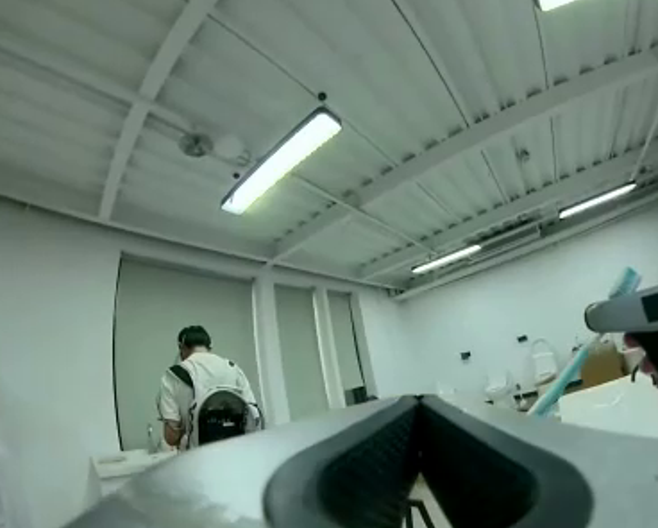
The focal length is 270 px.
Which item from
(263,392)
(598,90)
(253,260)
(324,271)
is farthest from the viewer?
(324,271)

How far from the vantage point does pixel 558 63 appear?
3.804 ft

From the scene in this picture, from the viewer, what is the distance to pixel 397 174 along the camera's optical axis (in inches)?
89.23

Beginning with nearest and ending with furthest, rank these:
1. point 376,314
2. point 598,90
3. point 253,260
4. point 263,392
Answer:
point 598,90 < point 263,392 < point 253,260 < point 376,314

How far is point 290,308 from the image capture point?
3812 millimetres

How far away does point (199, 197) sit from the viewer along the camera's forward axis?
2495 mm

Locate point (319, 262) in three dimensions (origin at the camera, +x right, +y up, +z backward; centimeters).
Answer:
(-14.7, 2.5, -401.7)

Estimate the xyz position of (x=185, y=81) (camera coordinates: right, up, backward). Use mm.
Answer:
(-916, 1048, -1421)

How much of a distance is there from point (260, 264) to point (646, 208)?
19.366 ft

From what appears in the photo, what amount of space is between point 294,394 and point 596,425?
3.142 m

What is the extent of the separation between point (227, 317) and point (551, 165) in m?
4.105

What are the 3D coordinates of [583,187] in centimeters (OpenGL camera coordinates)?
(299.1, 94.5, -222.5)

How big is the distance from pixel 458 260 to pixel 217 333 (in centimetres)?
368.9

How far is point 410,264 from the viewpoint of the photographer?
14.012 ft

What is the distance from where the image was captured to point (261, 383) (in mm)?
3077

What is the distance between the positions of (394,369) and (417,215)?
281.8cm

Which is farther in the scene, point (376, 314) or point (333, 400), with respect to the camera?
point (376, 314)

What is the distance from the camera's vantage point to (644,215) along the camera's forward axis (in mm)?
2303

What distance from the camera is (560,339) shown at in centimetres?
309.2

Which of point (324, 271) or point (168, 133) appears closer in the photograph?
point (168, 133)

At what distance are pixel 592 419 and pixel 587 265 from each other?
10.606 feet

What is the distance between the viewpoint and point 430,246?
12.037ft

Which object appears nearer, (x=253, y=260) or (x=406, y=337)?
(x=253, y=260)
